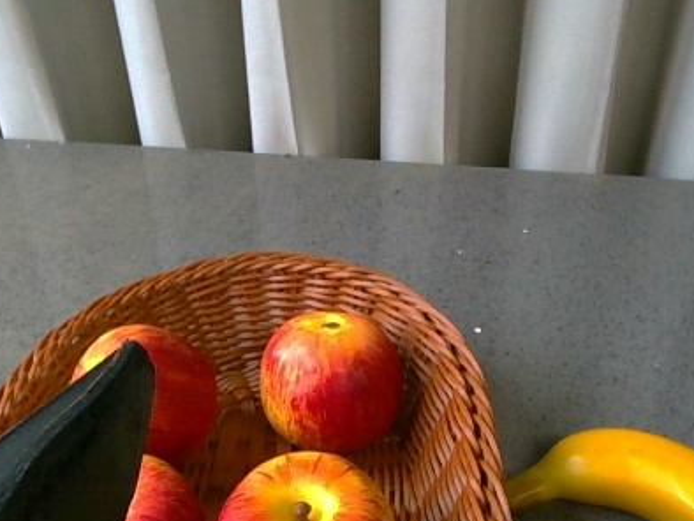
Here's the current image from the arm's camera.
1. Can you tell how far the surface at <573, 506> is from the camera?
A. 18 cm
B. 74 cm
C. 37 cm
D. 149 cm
C. 37 cm
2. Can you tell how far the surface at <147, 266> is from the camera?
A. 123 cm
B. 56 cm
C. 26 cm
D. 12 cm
B. 56 cm
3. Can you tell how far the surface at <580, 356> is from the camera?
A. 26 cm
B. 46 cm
B. 46 cm
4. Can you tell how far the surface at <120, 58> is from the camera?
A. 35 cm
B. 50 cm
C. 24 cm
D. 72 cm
D. 72 cm
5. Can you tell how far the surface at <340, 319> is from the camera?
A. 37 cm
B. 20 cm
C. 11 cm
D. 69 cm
A. 37 cm
